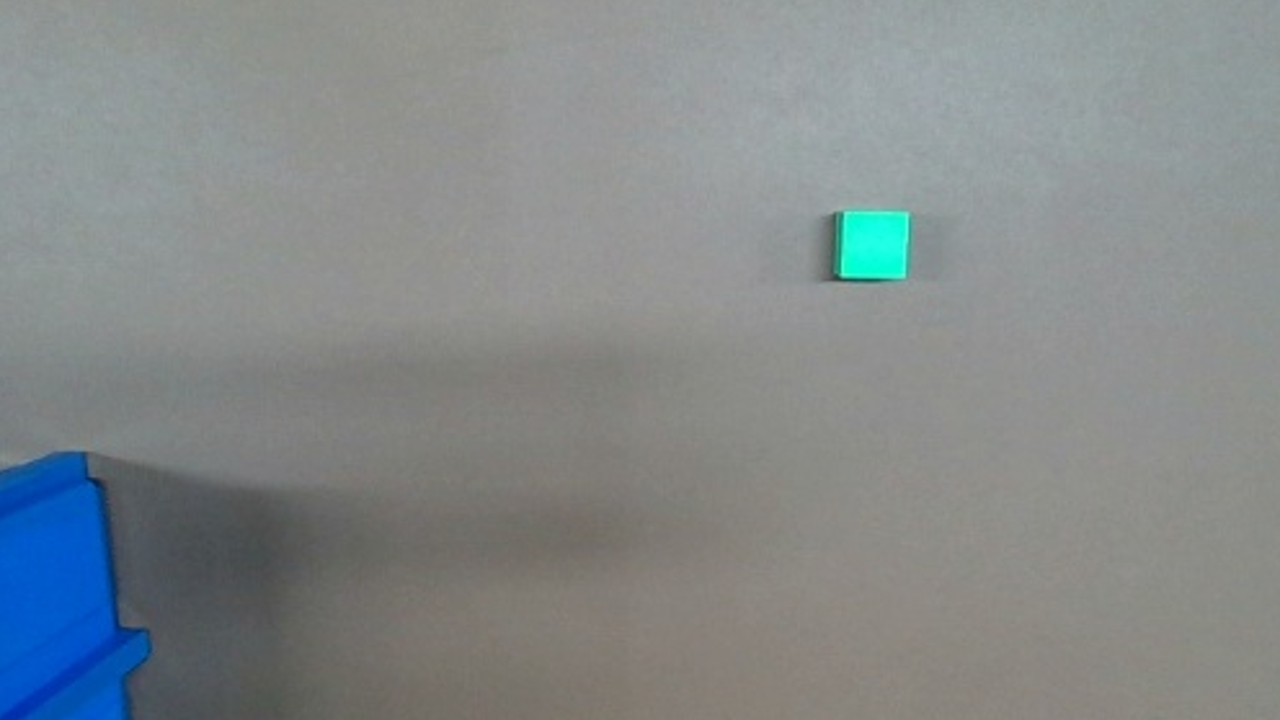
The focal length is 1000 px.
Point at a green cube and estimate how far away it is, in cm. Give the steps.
Position in the image: (876, 238)
Edges: (837, 246), (907, 246)
Size in the image = 907 - 837 = 70 px
True size ≈ 3.8 cm
Distance from the camera = focal length * true size / size in the image = 1000 * 3.8 / 70 = 54.3 cm
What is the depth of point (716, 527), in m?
0.608
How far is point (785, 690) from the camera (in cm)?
63.1
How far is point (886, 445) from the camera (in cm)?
59.2
